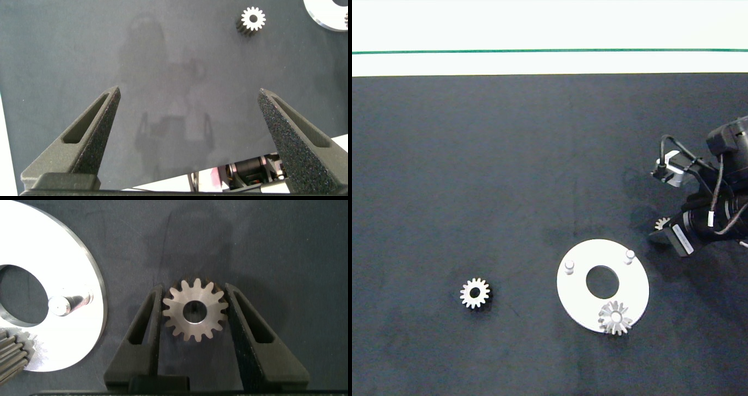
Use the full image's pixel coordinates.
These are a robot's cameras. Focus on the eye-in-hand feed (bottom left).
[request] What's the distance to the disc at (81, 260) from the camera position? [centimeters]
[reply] 12.2 centimeters
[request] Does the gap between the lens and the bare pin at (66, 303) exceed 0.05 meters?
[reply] yes
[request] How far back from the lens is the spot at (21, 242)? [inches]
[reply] 4.8 inches
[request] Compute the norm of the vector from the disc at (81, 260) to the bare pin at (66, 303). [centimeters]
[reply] 3.5 centimeters
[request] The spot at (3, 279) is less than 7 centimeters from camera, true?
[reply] no
